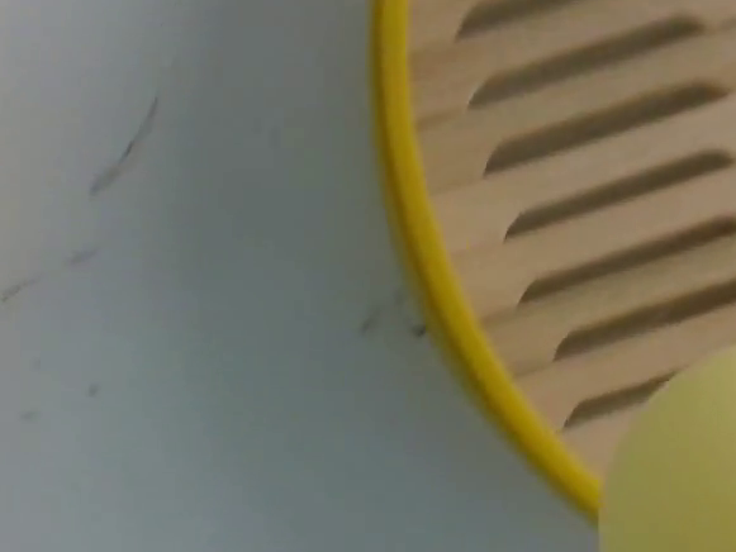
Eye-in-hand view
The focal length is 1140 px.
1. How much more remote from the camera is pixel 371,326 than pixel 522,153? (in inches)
1.5 inches
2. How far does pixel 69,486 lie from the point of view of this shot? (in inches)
10.8 inches
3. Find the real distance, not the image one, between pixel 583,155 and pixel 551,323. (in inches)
1.4 inches
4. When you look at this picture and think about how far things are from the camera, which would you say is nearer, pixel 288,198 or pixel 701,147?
Pixel 701,147
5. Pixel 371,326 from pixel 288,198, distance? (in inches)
1.4 inches
